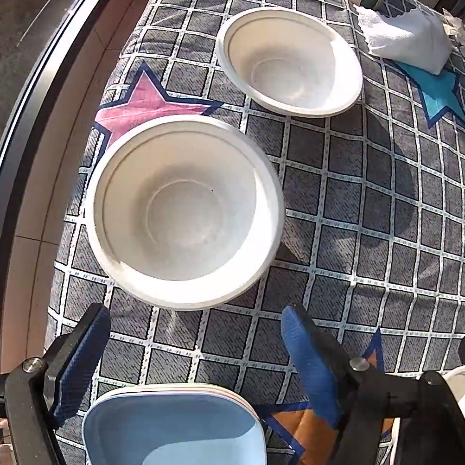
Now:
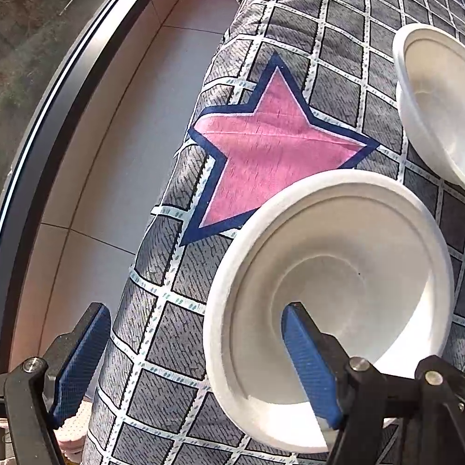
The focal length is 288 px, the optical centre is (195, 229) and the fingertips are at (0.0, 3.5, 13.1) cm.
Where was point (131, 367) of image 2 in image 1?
[63, 276]
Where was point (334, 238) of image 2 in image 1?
[182, 166]
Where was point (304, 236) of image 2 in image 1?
[155, 168]
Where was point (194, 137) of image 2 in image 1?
[94, 125]
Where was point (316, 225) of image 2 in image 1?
[159, 159]
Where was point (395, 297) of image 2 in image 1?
[241, 201]
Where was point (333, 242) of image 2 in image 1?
[183, 169]
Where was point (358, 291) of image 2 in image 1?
[213, 202]
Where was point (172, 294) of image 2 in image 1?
[83, 219]
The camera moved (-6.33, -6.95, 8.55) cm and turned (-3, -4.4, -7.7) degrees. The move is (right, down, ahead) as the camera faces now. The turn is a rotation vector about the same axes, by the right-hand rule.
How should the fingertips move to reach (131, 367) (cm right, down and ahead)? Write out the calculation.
Same point in image 1: (63, 276)
Lens distortion: too large to triangulate
Estimated depth ~ 16.3 cm
Right of the camera ~ -4.0 cm
Down from the camera ~ 8.7 cm
Offset = (right, down, depth) - fingertips = (-4.0, 8.7, 16.3) - (0.0, 3.5, 13.1) = (-4.0, 5.2, 3.2) cm
Would the fingertips close on that exact spot? no
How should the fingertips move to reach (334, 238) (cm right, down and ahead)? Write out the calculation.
Same point in image 1: (182, 166)
Lens distortion: too large to triangulate
Estimated depth ~ 14.7 cm
Right of the camera ~ 7.7 cm
Down from the camera ~ 0.5 cm
Offset = (right, down, depth) - fingertips = (7.7, 0.5, 14.7) - (0.0, 3.5, 13.1) = (7.7, -3.0, 1.6) cm
Would the fingertips close on that exact spot? no
